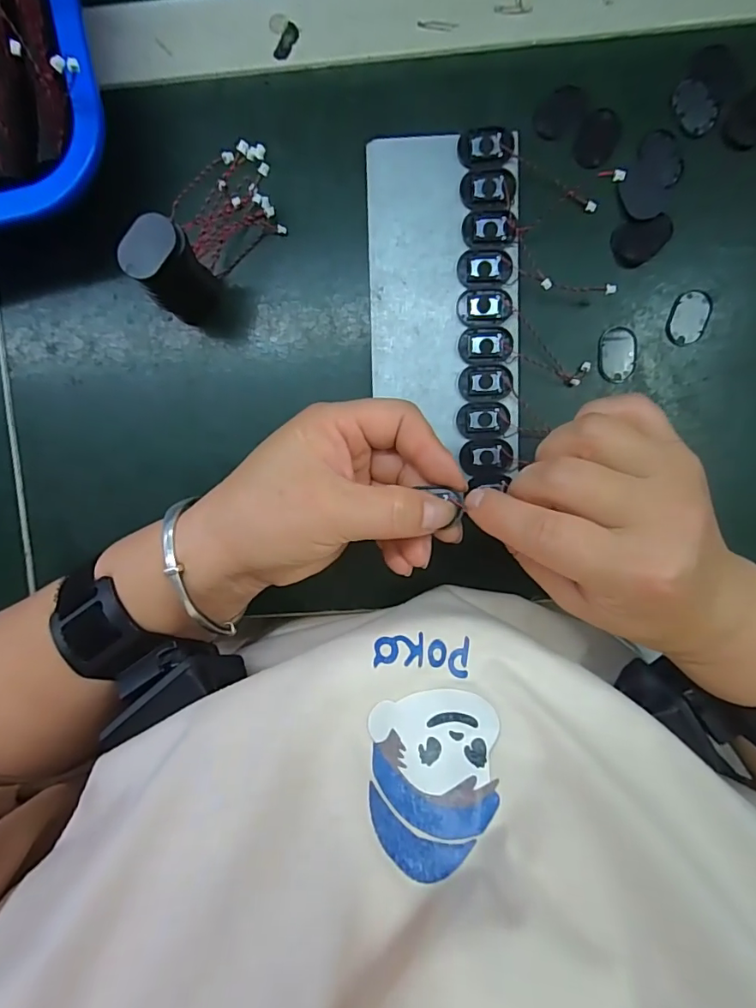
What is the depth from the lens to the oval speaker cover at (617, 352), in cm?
26.7
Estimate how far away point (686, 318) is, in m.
0.263
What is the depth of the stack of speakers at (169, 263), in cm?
24.2
